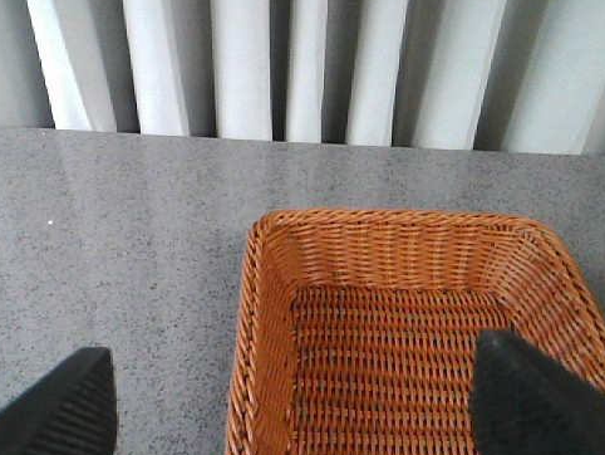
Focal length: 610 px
Between the point at (576, 221) and the point at (315, 239), the one lying at greater depth is the point at (576, 221).
The point at (257, 427) and the point at (576, 221) sit about 40.8 cm from each other.
distance from the point at (526, 68) to the point at (556, 302) is roughly 32.3 cm
Along the camera's viewing axis, the point at (447, 268) is 50.7 cm out.
The distance from the camera to the point at (556, 302) comes out to 44.7 cm.
The camera sees the point at (526, 68) at a depth of 66.9 cm.
The camera sees the point at (257, 427) at a depth of 35.8 cm.
